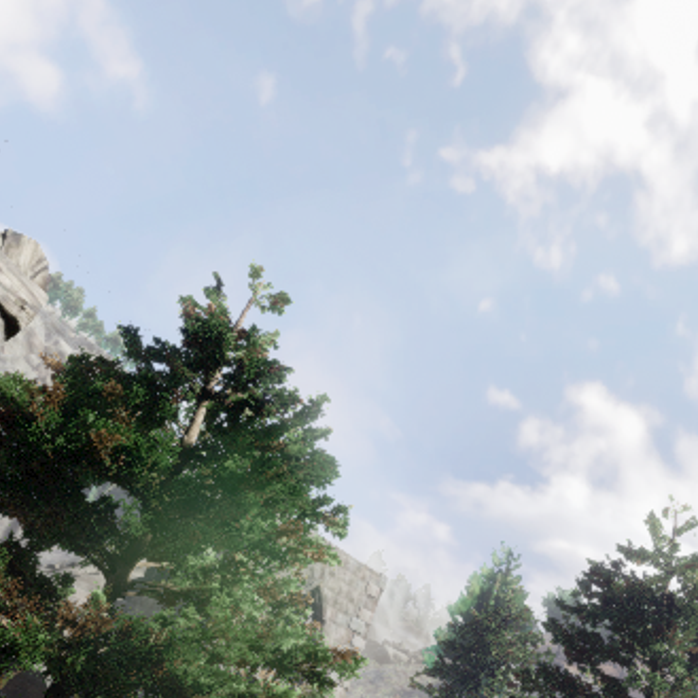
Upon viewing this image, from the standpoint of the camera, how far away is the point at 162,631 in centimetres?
640

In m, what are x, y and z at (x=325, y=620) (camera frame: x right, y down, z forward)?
(-0.63, 8.76, 22.16)

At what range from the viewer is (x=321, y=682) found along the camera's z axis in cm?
675

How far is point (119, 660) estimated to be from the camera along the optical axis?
19.6 ft

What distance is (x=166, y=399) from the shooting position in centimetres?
812

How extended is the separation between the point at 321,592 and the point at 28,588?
612 inches

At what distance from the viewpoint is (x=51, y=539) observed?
7.01m

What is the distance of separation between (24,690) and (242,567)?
1680 centimetres

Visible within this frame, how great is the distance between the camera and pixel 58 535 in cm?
703

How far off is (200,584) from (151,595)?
53cm

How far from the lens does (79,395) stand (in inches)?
301

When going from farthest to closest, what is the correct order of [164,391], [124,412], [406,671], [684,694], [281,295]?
[406,671]
[684,694]
[281,295]
[164,391]
[124,412]

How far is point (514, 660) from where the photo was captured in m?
25.3

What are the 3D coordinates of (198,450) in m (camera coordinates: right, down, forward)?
(-1.73, 1.21, 8.27)

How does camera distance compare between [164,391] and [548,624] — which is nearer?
[164,391]

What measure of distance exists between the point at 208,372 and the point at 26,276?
3535 mm

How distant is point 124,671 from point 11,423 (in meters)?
2.48

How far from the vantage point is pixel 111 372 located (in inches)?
326

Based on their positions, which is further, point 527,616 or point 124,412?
point 527,616

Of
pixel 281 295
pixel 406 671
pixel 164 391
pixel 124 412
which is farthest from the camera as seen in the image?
pixel 406 671

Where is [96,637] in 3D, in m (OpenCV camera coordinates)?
(-2.17, 2.54, 6.26)

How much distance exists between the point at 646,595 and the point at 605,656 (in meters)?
1.87
